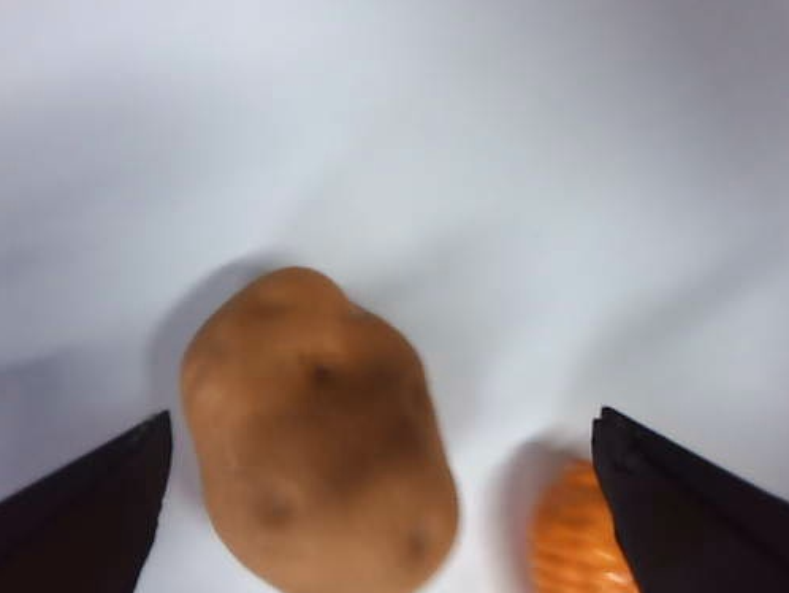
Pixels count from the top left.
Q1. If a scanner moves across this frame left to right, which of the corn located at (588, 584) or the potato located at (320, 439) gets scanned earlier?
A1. The potato

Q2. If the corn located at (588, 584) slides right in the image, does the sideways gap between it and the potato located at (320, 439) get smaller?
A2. No

